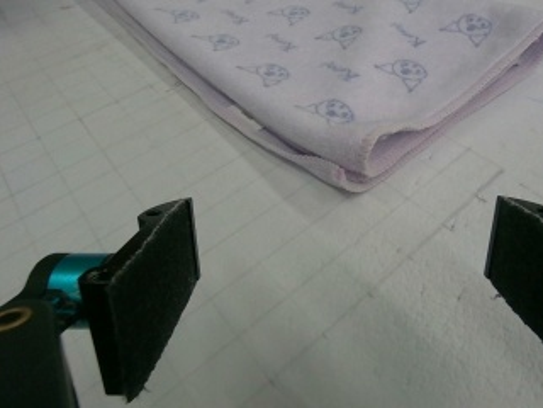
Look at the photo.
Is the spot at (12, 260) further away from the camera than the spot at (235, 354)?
Yes.
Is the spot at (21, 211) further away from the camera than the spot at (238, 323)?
Yes.
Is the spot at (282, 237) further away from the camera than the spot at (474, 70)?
No.
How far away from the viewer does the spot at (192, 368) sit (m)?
Looks like 0.131 m.
